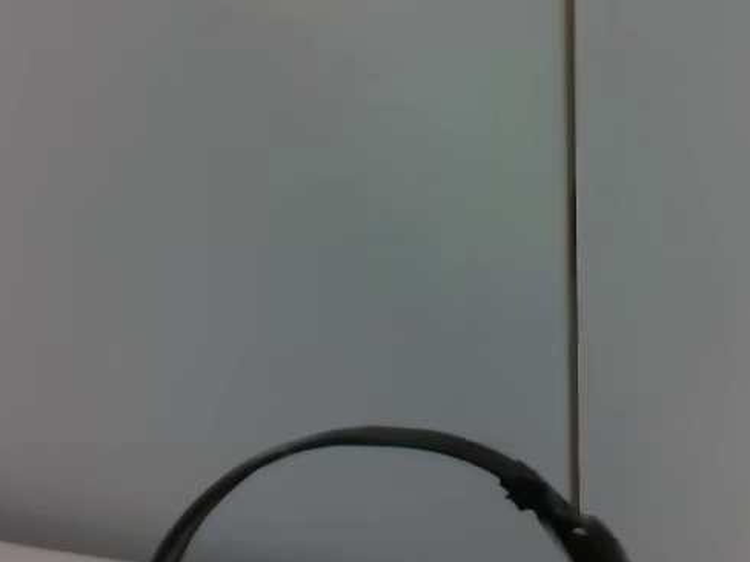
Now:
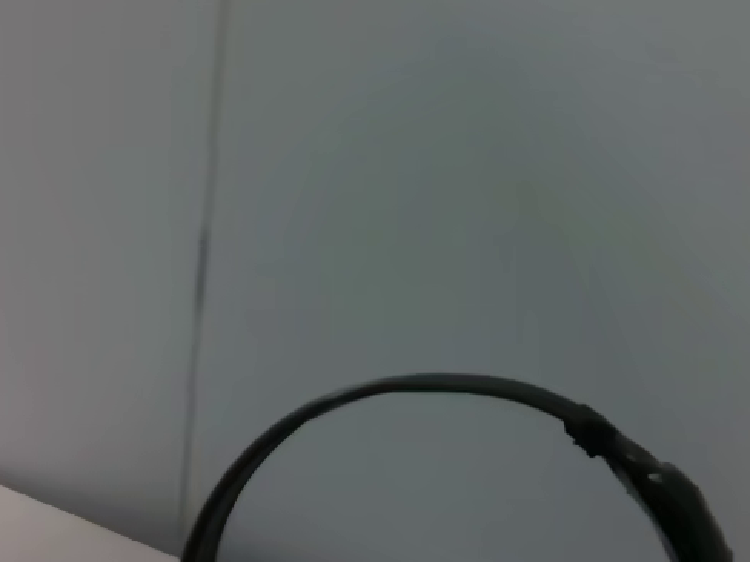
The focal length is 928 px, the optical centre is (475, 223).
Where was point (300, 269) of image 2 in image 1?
[62, 225]
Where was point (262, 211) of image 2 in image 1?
[13, 170]
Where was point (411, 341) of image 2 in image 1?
[188, 281]
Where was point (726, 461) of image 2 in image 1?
[493, 344]
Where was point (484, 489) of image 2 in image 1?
[276, 412]
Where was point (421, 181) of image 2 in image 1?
[182, 121]
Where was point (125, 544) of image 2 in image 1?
out of view
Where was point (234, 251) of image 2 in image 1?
out of view
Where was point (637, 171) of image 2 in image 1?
[390, 89]
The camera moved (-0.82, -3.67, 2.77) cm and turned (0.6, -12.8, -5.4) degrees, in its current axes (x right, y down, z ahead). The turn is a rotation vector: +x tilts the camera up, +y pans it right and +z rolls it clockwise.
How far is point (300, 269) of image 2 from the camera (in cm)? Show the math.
In image 1: (62, 225)
Lens distortion: small
With the camera's turn undone = (62, 225) rotated by (-0.6, 12.8, 5.4) degrees = (292, 207)
Disparity in y = 207 − 269 = -62 px
Pixels from centre = 207 − 223 = -16 px
Depth = (focal length × move down − pixels from centre × move ahead) ÷ disparity = (928 × (-3.67) − (-16) × 2.77) ÷ (-62) = (-3405.76 − (-44.32)) ÷ (-62) = -3361.44 ÷ (-62) = 54.2 cm
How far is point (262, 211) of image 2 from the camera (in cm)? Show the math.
In image 1: (13, 170)
Lens distortion: small
With the camera's turn undone = (13, 170) rotated by (-0.6, 12.8, 5.4) degrees = (255, 153)
Disparity in y = 153 − 211 = -58 px
Pixels from centre = 153 − 223 = -70 px
Depth = (focal length × move down − pixels from centre × move ahead) ÷ disparity = (928 × (-3.67) − (-70) × 2.77) ÷ (-58) = (-3405.76 − (-193.9)) ÷ (-58) = -3211.86 ÷ (-58) = 55.4 cm
